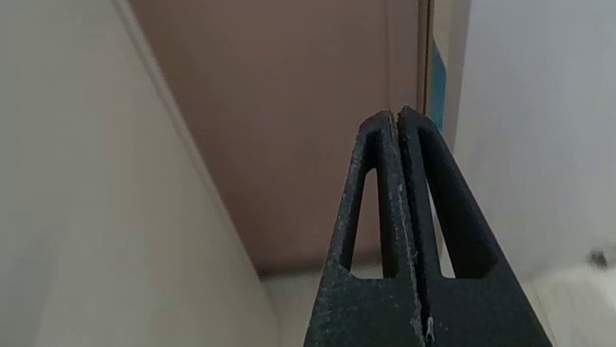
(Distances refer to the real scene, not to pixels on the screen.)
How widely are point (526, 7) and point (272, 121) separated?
1.156ft

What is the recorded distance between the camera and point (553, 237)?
2.563 feet

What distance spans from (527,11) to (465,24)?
0.06m

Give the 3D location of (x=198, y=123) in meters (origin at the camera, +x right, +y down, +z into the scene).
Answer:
(-0.142, -0.065, 0.655)

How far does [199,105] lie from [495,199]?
41.3cm

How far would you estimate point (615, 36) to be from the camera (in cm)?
46.1

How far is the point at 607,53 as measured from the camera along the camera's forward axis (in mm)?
478

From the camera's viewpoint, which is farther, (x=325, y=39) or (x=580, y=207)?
(x=580, y=207)

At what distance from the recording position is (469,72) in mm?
473

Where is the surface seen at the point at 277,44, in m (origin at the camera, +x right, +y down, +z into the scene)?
(-0.036, -0.150, 0.573)

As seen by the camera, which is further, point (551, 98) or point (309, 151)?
point (309, 151)

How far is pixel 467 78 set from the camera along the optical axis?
478 mm

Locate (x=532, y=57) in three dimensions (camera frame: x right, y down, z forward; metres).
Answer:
(0.222, -0.115, 0.468)

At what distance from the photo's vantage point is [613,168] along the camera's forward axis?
25.61 inches

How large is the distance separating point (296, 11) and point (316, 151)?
0.22 m

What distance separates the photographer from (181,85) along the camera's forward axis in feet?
2.00

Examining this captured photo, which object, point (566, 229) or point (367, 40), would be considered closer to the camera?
point (367, 40)

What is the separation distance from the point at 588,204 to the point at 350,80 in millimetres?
416

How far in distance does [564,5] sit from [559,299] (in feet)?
1.85

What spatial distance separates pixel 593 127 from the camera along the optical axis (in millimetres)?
570

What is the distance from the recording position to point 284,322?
2.838 ft
